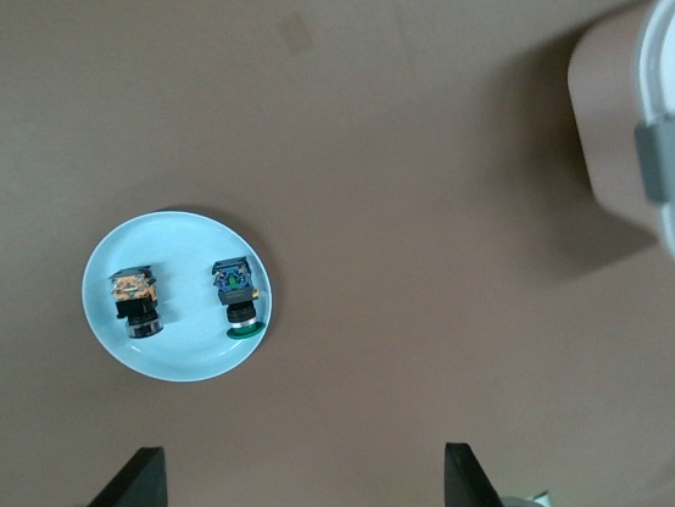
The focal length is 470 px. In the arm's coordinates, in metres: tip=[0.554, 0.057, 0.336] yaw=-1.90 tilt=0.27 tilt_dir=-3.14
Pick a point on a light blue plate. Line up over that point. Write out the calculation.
Light blue plate: at (180, 243)
Going straight down, the gripper lands at: (296, 227)
Gap right in the picture ≈ -0.116 m
Gap up in the picture ≈ -0.009 m
Picture right, in the arm's axes = (cos(yaw), sin(yaw)) = (cos(-1.90), sin(-1.90)) = (-0.323, -0.946)
Picture up, in the arm's axes = (-sin(yaw), cos(yaw)) = (0.946, -0.323)
Move = gap right × picture right + gap up × picture up = -0.116 × (-0.323, -0.946) + (-0.009) × (0.946, -0.323) = (0.029, 0.113) m
Goal = tip + move = (0.554, 0.057) + (0.029, 0.113) = (0.583, 0.170) m
Length of the move = √(0.029² + 0.113²) = 0.117 m
Lined up to begin with (within 0.02 m)? 0.117 ≥ 0.02, so no
